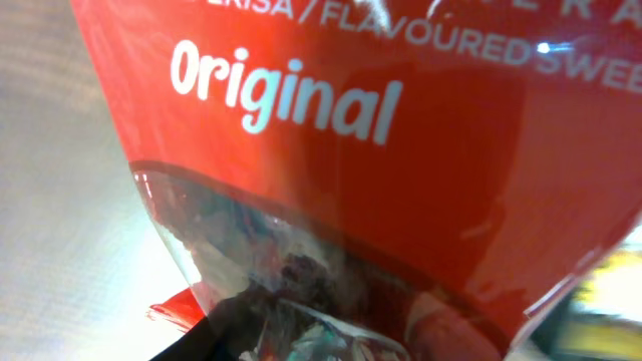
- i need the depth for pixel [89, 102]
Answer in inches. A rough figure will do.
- 8 inches
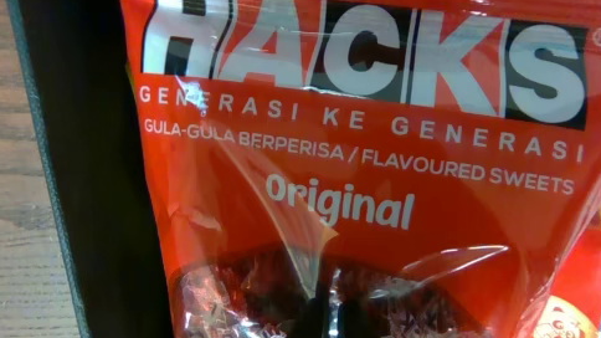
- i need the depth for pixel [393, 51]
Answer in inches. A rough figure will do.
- 3 inches
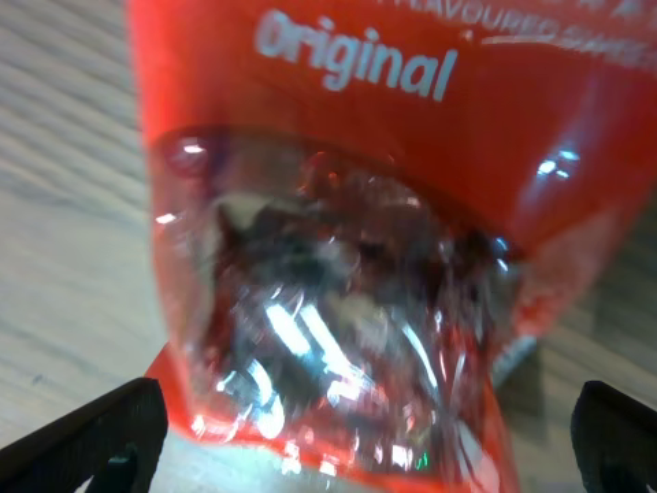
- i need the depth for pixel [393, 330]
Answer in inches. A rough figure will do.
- 4 inches
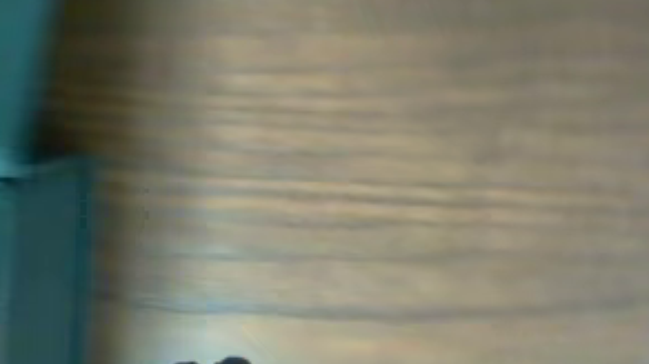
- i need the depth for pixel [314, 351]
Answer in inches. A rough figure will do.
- 9 inches
